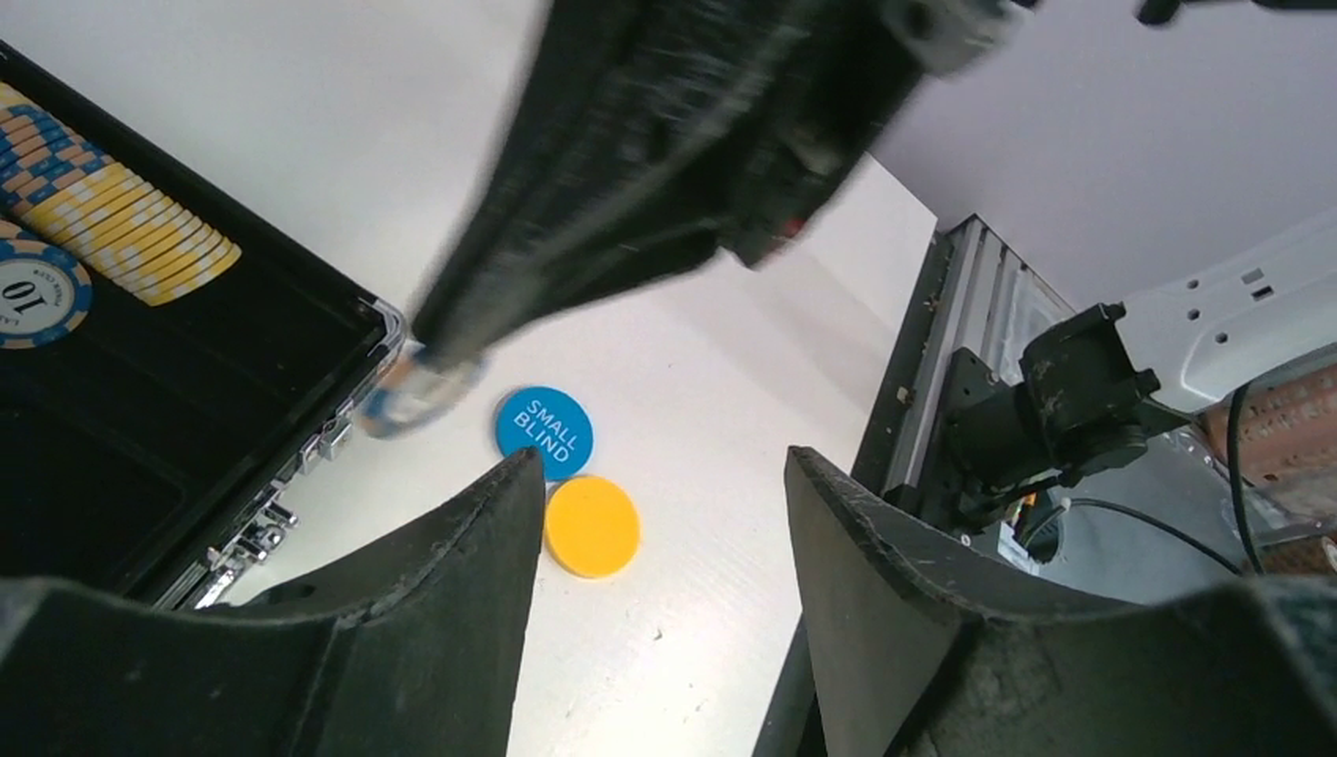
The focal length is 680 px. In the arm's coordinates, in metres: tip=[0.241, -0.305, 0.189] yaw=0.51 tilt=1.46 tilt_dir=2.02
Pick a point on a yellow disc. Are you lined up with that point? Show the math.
Yellow disc: pixel (592, 521)
Spot straight below the gripper: (459, 626)
Gap right in the picture ~ 0.054 m
Gap up in the picture ~ 0.055 m
Picture right, in the arm's axes = (cos(yaw), sin(yaw)) = (cos(0.51), sin(0.51)) = (0.873, 0.488)
Picture up, in the arm's axes = (-sin(yaw), cos(yaw)) = (-0.488, 0.873)
Move = gap right * picture right + gap up * picture up = 0.054 * (0.873, 0.488) + 0.055 * (-0.488, 0.873) = (0.020, 0.074) m
Target = tip + move = (0.241, -0.305) + (0.020, 0.074) = (0.261, -0.231) m
Length of the move = sqrt(0.020**2 + 0.074**2) = 0.077 m
Lined up (within 0.02 m)? 0.077 >= 0.02, so no
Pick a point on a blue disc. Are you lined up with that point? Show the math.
Blue disc: pixel (541, 417)
Spot straight below the gripper: (459, 626)
Gap right in the picture ~ 0.022 m
Gap up in the picture ~ 0.103 m
Picture right, in the arm's axes = (cos(yaw), sin(yaw)) = (cos(0.51), sin(0.51)) = (0.873, 0.488)
Picture up, in the arm's axes = (-sin(yaw), cos(yaw)) = (-0.488, 0.873)
Move = gap right * picture right + gap up * picture up = 0.022 * (0.873, 0.488) + 0.103 * (-0.488, 0.873) = (-0.031, 0.101) m
Target = tip + move = (0.241, -0.305) + (-0.031, 0.101) = (0.210, -0.204) m
Length of the move = sqrt((-0.031)**2 + 0.101**2) = 0.106 m
Lined up (within 0.02 m)? 0.106 >= 0.02, so no
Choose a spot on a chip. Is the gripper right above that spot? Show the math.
Chip: pixel (43, 276)
Spot straight below the gripper: (459, 626)
Gap right in the picture ~ -0.172 m
Gap up in the picture ~ 0.093 m
Picture right, in the arm's axes = (cos(yaw), sin(yaw)) = (cos(0.51), sin(0.51)) = (0.873, 0.488)
Picture up, in the arm's axes = (-sin(yaw), cos(yaw)) = (-0.488, 0.873)
Move = gap right * picture right + gap up * picture up = -0.172 * (0.873, 0.488) + 0.093 * (-0.488, 0.873) = (-0.196, -0.003) m
Target = tip + move = (0.241, -0.305) + (-0.196, -0.003) = (0.045, -0.308) m
Length of the move = sqrt((-0.196)**2 + (-0.003)**2) = 0.196 m
Lined up (within 0.02 m)? 0.196 >= 0.02, so no
